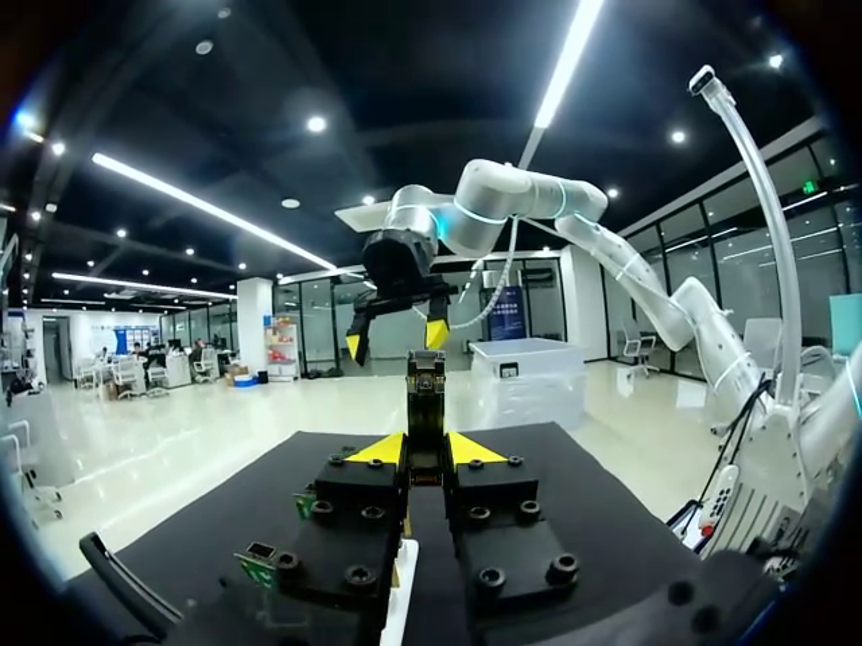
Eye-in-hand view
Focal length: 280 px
the slim dark optical module at (427,393) depth: 0.107 m.
the slim dark optical module at (427,393) measured width: 0.014 m.
